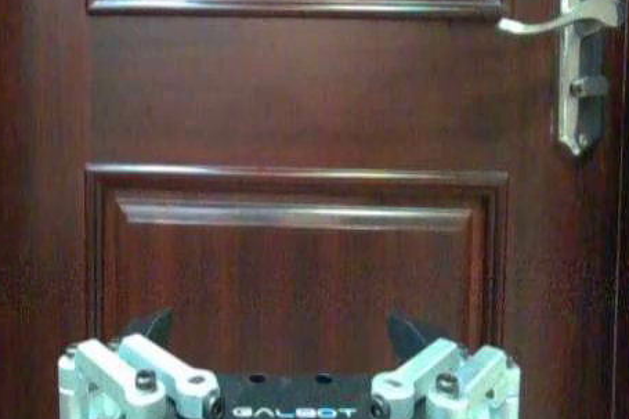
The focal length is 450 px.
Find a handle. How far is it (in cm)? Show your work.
Pixel: (600, 10)
Edge pixels: (514, 34), (624, 7)
Span in pixels = √((624 - 514)² + (34 - 7)²) = 113 px
Actual span ≈ 10.5 cm
Distance from the camera = focal length × actual span / span in pixels = 450 × 10.5 / 113 = 41.8 cm
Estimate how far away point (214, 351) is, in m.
0.484
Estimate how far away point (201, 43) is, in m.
0.476
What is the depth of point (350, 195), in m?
0.477
